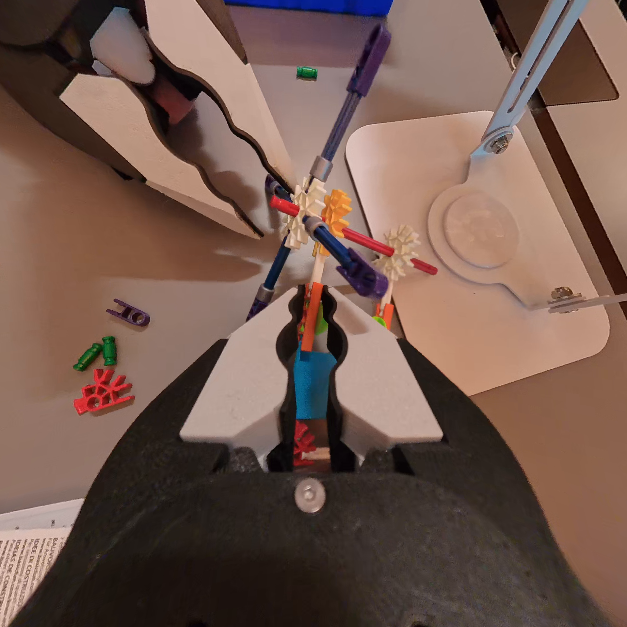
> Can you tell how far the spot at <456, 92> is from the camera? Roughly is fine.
The depth is 24 centimeters.
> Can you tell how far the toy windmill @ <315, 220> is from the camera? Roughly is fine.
About 12 centimeters from the camera.
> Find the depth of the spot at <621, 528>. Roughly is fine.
It's roughly 18 centimeters from the lens.
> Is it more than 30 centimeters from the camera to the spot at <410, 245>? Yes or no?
no
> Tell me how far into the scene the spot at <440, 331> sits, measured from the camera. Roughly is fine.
The camera is 19 centimeters from the spot at <440, 331>.
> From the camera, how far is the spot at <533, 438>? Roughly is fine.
Estimated at 18 centimeters.
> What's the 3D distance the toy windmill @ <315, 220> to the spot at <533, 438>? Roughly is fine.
Roughly 21 centimeters.
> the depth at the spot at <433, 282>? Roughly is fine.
Around 20 centimeters.
